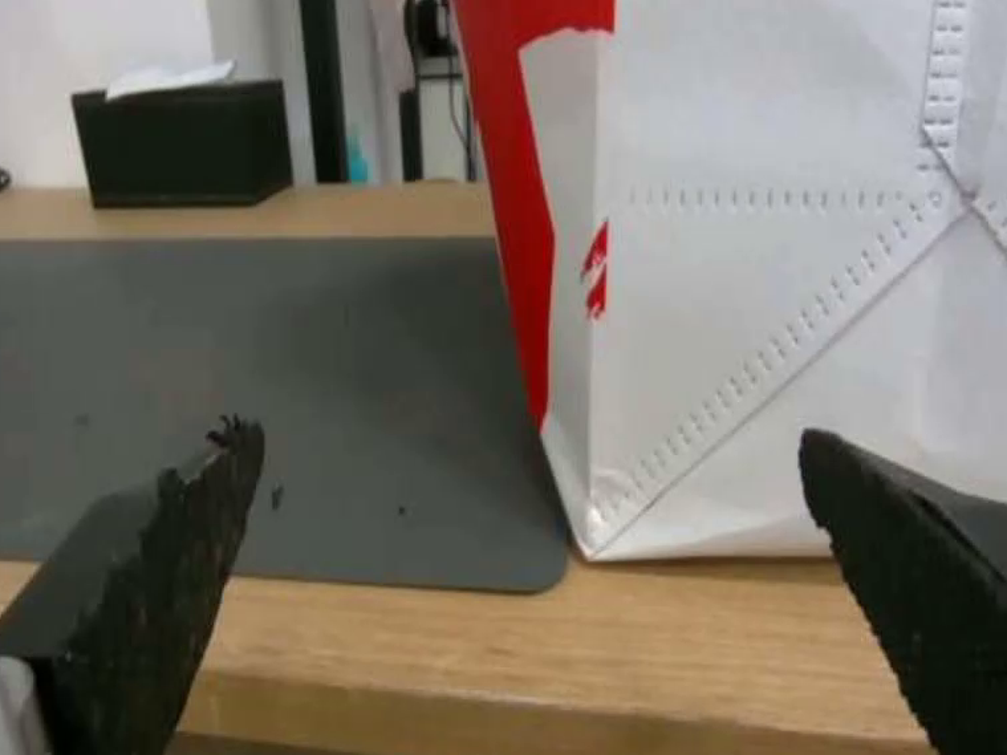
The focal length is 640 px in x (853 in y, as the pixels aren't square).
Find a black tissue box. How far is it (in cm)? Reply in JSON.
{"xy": [202, 143], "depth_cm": 70.7}
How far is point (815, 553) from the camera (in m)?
0.252
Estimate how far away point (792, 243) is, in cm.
21.7
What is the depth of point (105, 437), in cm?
33.9
